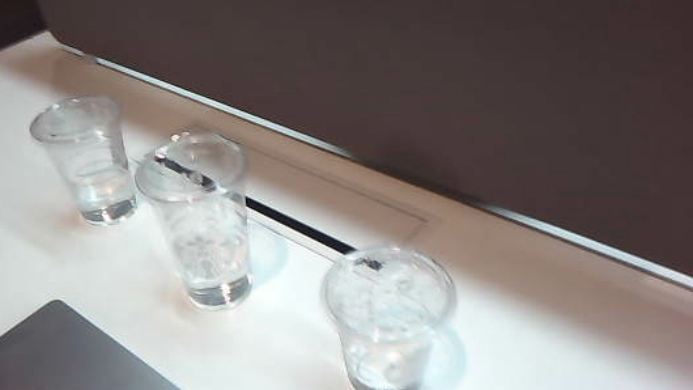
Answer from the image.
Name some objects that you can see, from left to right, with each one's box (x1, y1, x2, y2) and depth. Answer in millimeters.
- clear plastic cup: [30, 96, 136, 225], 608 mm
- clear plastic cup: [136, 132, 251, 309], 500 mm

